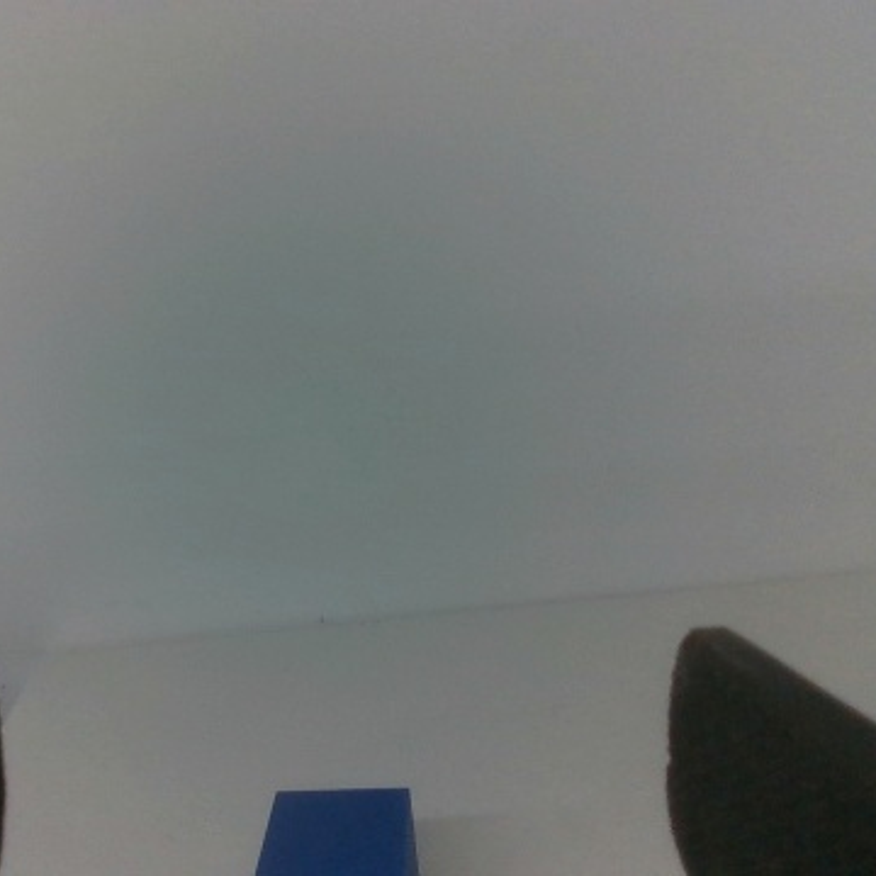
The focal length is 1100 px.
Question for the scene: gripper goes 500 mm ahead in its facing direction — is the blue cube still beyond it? No.
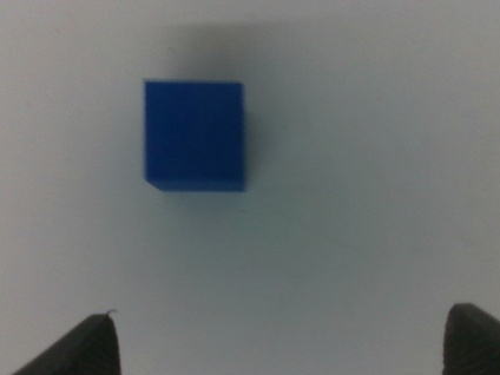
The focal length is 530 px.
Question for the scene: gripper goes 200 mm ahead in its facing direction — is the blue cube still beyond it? No.
